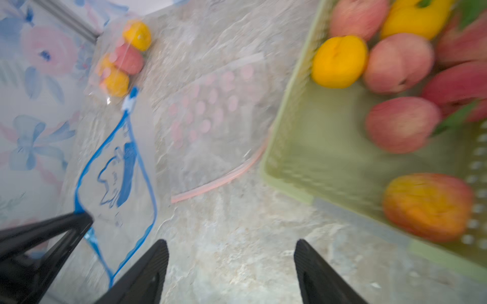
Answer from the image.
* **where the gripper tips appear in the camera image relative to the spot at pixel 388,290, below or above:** above
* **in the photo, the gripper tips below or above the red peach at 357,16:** below
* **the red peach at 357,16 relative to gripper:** right 17.0 cm, up 13.9 cm, forward 22.6 cm
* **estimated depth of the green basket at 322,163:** 26.1 cm
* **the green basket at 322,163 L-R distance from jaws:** right 13.5 cm
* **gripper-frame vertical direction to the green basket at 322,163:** down
